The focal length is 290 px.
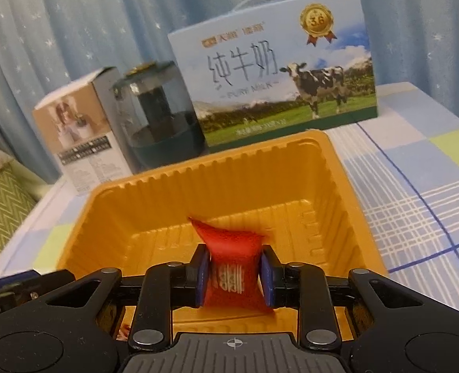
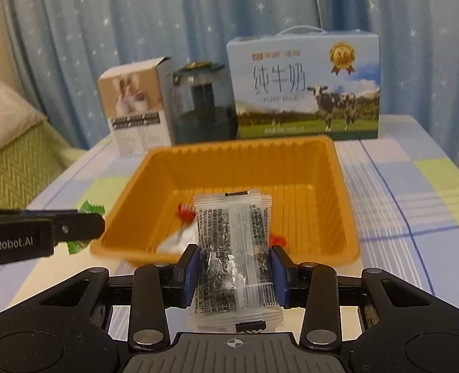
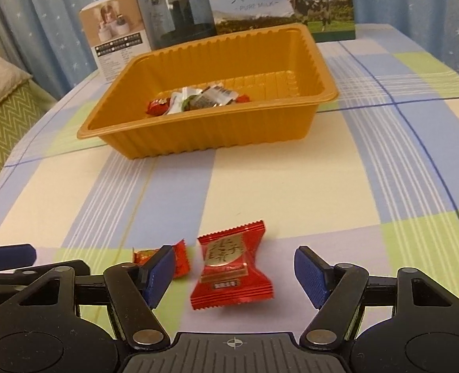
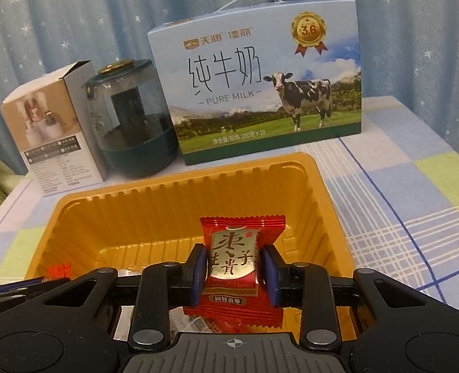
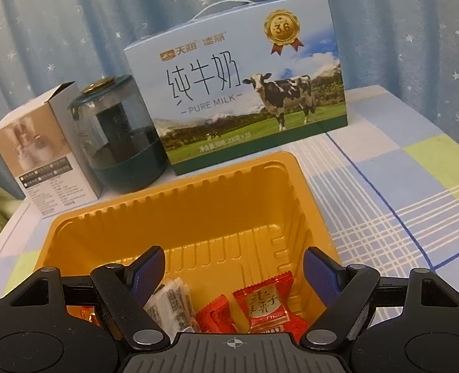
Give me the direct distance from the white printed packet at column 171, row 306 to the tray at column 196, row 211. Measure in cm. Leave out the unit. 10.1
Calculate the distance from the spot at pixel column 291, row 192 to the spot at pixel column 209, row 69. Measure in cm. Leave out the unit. 20.8
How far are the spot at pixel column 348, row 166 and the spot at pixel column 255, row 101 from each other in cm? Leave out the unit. 15.1
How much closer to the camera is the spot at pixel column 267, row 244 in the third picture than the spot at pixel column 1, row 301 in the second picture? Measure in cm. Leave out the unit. 8.5
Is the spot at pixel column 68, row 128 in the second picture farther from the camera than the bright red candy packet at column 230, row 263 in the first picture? yes
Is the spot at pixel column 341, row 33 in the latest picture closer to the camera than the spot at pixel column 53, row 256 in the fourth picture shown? no
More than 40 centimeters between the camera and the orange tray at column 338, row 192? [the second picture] no
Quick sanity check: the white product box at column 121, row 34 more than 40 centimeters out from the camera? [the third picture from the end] yes
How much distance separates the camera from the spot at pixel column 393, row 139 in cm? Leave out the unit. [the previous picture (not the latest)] 39.1
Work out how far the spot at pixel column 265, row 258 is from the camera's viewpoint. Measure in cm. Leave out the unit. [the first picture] 11.8
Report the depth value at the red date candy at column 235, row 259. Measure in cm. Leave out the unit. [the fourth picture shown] 13.1
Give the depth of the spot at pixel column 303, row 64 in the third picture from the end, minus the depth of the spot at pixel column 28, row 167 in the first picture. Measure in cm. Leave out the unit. -86.3
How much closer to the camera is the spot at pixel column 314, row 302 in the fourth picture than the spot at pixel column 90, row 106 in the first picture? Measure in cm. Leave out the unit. 34.8
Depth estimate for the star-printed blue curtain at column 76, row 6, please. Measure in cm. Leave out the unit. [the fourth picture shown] 59.3
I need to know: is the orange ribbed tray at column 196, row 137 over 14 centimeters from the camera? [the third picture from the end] yes
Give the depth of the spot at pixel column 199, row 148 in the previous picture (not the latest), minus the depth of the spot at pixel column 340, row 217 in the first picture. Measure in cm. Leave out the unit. 21.2
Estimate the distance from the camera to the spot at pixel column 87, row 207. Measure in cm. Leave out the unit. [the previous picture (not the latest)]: 29.3
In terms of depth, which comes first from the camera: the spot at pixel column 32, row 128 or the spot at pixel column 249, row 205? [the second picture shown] spot at pixel column 249, row 205
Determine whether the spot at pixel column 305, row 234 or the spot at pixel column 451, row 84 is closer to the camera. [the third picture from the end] spot at pixel column 305, row 234
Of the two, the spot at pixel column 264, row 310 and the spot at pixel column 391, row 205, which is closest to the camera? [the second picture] spot at pixel column 264, row 310
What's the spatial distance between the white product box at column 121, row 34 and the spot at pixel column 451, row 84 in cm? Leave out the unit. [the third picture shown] 60.5
